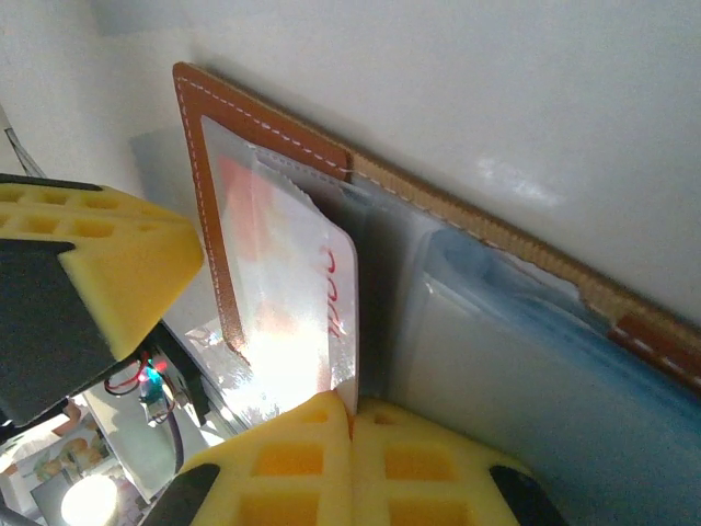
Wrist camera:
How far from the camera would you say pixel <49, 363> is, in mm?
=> Somewhere near 114 mm.
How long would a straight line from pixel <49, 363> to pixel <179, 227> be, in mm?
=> Just about 50 mm.
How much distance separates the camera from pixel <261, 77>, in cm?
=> 8.5 cm.
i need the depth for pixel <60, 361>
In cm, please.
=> Around 11.4 cm.
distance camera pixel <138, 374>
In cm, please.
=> It's about 30.9 cm away.
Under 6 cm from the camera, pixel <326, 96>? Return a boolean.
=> false
